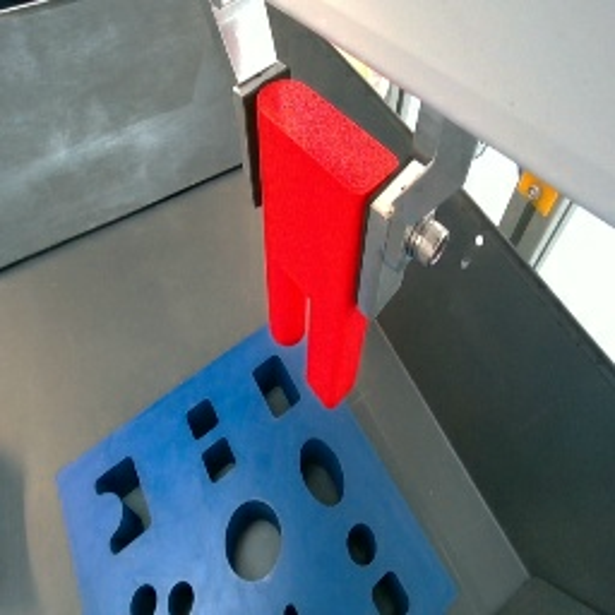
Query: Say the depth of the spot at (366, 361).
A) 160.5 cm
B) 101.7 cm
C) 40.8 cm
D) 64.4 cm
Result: C
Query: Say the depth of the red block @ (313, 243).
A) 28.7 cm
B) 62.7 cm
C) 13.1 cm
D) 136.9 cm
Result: C
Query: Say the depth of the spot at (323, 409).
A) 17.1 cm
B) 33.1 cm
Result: B
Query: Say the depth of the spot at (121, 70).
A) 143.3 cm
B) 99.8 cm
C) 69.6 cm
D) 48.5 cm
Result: D
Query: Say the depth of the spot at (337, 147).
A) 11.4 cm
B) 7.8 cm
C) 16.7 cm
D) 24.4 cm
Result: A
